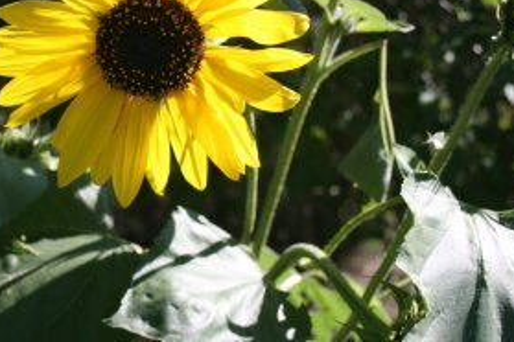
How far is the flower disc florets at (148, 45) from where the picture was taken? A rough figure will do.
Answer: around 521 millimeters
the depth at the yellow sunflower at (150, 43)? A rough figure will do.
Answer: around 521 millimeters
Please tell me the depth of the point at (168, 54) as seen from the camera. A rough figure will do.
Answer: around 521 millimeters
